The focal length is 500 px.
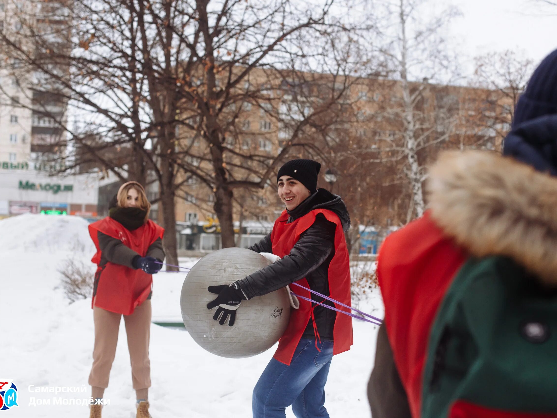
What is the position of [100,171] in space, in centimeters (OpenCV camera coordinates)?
(-499, -104, 1419)

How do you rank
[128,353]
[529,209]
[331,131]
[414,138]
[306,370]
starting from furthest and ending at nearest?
1. [414,138]
2. [331,131]
3. [128,353]
4. [306,370]
5. [529,209]

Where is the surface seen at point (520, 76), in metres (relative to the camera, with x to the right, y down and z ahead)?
(9.93, -5.45, 20.32)

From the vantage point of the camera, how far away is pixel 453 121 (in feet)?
78.1

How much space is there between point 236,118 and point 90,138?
16.1 ft

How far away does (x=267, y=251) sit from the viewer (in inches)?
144

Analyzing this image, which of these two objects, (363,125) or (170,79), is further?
(363,125)

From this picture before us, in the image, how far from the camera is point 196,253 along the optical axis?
37.9 metres

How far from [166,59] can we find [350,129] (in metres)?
9.30

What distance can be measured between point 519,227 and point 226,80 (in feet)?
55.3

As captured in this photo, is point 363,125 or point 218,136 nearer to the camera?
point 218,136

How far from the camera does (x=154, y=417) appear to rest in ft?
14.9

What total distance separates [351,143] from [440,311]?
15906 mm

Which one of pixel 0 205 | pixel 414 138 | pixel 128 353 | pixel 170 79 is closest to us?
pixel 128 353

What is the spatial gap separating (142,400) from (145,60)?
9.77 meters

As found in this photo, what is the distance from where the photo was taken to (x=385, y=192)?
30.5 metres

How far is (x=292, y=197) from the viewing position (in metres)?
3.23

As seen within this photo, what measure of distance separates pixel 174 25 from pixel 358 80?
636 cm

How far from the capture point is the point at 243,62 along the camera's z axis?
12486 mm

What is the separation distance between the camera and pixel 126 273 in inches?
171

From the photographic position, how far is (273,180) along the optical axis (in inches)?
625

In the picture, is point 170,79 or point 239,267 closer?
point 239,267

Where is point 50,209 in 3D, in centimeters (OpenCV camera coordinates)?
(-2342, 7, 5210)
